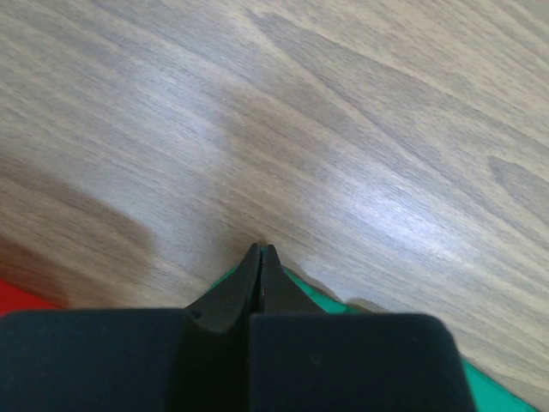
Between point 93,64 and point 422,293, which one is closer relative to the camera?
point 93,64

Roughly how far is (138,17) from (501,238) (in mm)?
187

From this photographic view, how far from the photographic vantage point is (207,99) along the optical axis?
0.137 metres

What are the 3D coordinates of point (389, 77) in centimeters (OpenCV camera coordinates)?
(4.7, -5.5, 13.9)

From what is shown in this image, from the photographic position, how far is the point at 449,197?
15.4 cm

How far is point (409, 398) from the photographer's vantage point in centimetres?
2.8

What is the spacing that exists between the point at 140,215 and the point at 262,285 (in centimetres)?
7.7

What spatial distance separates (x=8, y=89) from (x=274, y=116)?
0.107m

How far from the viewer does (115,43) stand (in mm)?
130

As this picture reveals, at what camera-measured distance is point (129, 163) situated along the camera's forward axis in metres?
0.142

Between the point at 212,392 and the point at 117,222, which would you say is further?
the point at 117,222

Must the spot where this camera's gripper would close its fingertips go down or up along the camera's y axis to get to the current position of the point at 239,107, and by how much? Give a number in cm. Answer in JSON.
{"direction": "up", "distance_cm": 6.1}

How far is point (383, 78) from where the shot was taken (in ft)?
0.457

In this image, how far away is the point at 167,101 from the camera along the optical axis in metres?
0.137

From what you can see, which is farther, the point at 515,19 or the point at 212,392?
the point at 515,19

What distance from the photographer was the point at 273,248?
139 mm

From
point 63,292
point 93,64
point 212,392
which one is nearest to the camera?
point 212,392

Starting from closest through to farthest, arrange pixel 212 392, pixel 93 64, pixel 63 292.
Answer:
pixel 212 392, pixel 93 64, pixel 63 292

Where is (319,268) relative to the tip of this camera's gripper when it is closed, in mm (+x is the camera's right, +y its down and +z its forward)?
(26, 9, 9)

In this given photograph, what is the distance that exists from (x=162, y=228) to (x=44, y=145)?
0.192 feet

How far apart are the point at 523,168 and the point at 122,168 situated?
17.9 cm

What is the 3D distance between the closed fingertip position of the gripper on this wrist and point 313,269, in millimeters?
27

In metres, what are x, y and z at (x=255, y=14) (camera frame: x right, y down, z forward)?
(-0.008, -0.077, 0.131)

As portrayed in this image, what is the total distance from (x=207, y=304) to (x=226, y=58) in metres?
0.098

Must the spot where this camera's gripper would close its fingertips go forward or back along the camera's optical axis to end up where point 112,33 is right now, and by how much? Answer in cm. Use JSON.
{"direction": "back", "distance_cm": 2.0}

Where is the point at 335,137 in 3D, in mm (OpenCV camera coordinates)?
(25, -31, 144)

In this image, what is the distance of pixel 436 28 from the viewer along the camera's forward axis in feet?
0.446
